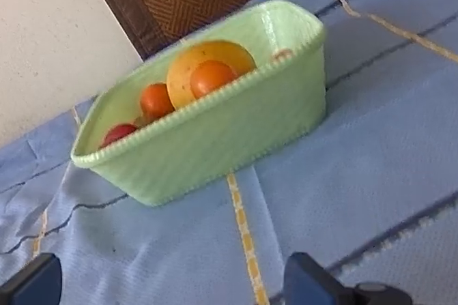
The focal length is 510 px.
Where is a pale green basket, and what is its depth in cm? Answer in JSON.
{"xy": [213, 137], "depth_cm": 28.5}
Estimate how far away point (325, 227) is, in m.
0.22
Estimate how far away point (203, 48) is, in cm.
33.2
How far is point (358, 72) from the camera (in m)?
0.32
